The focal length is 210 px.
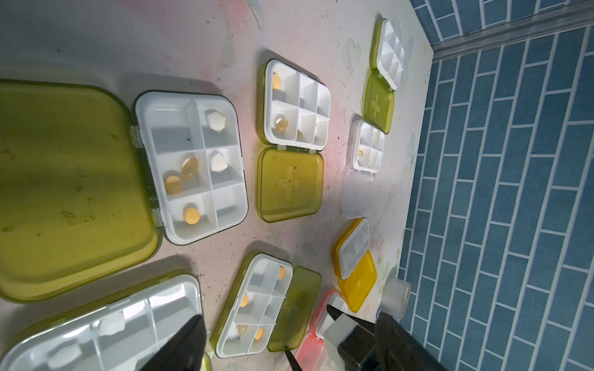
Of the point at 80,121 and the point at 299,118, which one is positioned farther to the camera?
the point at 299,118

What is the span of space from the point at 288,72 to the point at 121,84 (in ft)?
0.42

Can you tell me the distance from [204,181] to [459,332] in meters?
0.78

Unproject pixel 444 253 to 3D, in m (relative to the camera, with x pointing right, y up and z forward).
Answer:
(0.449, -0.149, 0.602)

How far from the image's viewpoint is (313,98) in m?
0.22

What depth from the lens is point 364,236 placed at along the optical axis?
36.1cm

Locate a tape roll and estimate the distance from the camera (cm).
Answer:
[397,297], 53.2 cm

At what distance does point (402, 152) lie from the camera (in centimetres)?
49.3

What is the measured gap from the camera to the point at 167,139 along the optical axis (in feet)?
0.43

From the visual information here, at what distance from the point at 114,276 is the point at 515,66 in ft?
2.68

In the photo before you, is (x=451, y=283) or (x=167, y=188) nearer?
(x=167, y=188)

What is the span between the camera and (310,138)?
8.88 inches

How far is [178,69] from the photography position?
14.2 cm

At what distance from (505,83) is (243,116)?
68.1 cm

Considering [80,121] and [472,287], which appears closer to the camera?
[80,121]

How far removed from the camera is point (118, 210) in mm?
128

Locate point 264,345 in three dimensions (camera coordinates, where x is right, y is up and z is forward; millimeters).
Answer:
(-28, -153, 231)

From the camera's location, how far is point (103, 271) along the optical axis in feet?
0.42
